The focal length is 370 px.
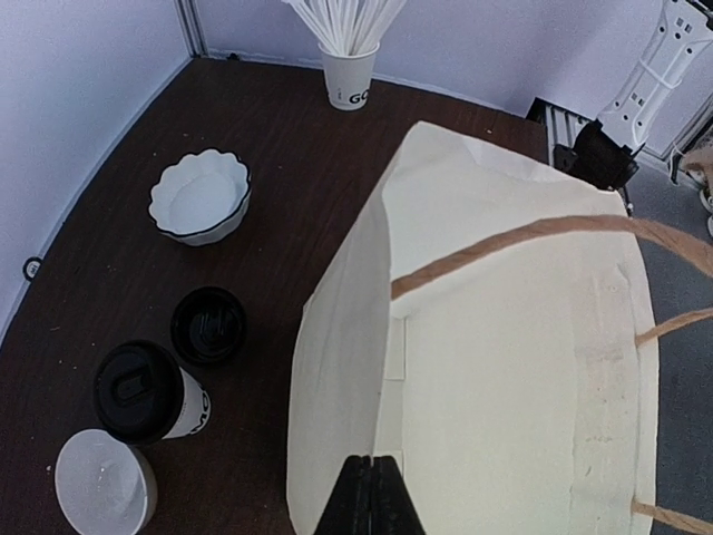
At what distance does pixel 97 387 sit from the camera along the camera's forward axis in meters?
0.247

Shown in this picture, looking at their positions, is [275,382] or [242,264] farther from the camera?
[242,264]

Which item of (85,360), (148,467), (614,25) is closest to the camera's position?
(148,467)

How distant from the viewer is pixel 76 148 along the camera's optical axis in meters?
0.463

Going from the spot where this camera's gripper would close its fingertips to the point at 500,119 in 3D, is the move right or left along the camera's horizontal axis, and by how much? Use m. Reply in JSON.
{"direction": "right", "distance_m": 0.227}

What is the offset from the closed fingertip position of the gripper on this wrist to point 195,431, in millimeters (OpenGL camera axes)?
(-178, -106, -246)

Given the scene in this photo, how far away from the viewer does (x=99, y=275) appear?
1.369ft

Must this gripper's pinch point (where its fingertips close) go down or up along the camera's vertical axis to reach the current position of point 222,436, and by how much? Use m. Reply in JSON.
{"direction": "down", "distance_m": 0.111}

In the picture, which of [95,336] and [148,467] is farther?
[95,336]

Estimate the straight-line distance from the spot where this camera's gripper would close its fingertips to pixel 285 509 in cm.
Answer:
29.9

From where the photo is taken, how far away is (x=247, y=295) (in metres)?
0.416

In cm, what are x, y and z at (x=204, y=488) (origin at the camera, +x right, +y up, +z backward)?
(-16.8, -21.7, -32.2)

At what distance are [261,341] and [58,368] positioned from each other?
285mm

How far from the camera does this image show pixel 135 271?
1.387 ft

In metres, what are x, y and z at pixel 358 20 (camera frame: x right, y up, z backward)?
(-0.012, 0.359, -0.438)

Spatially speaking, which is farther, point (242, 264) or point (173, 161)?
point (173, 161)

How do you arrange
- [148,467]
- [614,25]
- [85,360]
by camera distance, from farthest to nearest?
1. [614,25]
2. [85,360]
3. [148,467]

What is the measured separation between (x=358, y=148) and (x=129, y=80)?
45.2 centimetres

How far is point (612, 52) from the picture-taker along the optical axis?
459mm

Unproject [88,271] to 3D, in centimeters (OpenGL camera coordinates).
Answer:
(-38.2, 1.0, -41.9)

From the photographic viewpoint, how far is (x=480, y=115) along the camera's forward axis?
0.571 meters

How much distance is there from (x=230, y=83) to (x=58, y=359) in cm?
53.2

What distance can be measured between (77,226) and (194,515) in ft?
1.438

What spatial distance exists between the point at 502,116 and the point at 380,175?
267mm

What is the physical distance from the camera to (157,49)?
0.558 m

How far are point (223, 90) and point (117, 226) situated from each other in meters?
0.306

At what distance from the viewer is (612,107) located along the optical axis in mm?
346
